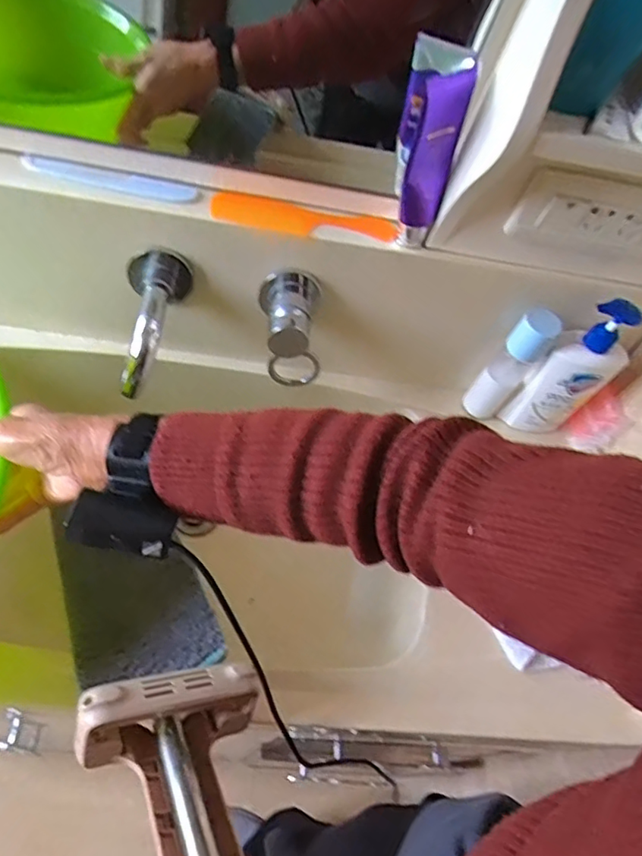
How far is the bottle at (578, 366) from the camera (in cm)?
65.5
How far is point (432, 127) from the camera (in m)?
0.504
